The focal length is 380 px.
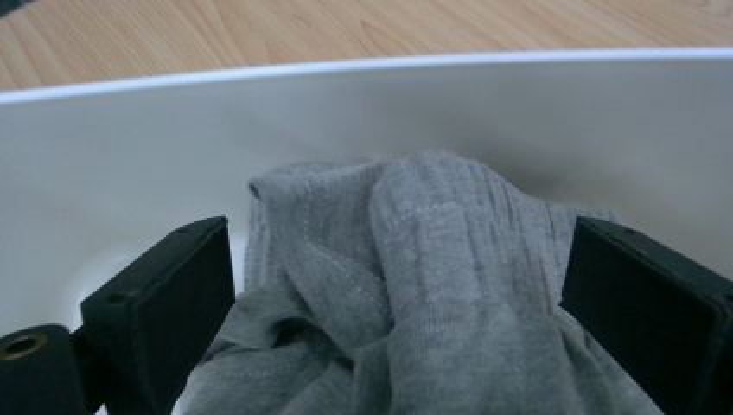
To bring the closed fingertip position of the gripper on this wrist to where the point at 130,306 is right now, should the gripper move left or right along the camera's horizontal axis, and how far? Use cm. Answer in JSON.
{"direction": "left", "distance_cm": 4.4}

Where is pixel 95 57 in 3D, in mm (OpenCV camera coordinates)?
(-161, -89, 223)

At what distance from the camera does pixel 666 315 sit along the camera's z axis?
65 millimetres

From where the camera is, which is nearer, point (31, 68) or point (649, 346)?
point (649, 346)

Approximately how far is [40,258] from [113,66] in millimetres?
117

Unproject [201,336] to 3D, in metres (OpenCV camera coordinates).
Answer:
(-0.033, 0.026, 0.076)

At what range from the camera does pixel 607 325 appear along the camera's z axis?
0.078 meters

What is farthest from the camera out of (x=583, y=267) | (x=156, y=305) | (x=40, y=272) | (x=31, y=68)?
(x=31, y=68)

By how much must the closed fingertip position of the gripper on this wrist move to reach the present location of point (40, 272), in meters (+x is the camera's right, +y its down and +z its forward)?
(-0.159, 0.024, 0.060)

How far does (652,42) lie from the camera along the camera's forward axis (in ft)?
0.732

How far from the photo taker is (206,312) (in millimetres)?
78

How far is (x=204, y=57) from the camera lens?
0.222 metres

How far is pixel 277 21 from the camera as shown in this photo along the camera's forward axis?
0.761 feet

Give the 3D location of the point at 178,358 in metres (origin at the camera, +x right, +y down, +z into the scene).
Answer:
(-0.034, 0.028, 0.068)

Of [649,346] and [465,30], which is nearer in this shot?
[649,346]

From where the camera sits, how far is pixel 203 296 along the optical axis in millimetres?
76

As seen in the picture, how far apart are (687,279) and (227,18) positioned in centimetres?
25.7

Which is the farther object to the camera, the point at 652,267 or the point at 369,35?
the point at 369,35

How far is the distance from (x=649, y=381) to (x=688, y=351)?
1.1cm

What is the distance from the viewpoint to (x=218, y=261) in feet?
0.273

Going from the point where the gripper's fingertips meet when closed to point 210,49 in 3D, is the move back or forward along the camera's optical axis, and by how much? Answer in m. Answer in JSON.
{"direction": "forward", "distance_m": 0.112}

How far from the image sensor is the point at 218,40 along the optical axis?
0.227m

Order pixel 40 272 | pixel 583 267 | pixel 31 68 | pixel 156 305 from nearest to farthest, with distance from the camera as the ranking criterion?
pixel 156 305 → pixel 583 267 → pixel 40 272 → pixel 31 68

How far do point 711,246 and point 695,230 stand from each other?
0.49 inches

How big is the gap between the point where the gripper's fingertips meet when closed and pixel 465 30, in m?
0.171

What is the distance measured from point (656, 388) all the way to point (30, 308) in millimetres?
228

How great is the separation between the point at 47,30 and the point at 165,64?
0.274 feet
